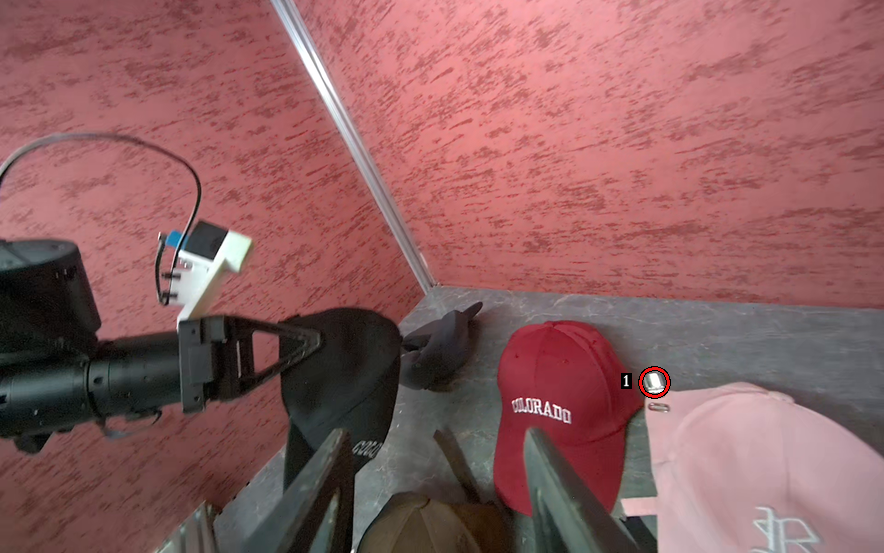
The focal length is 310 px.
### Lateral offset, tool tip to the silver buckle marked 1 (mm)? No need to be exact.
293 millimetres to the right

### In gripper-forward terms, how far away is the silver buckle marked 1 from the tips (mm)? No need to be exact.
around 252 millimetres

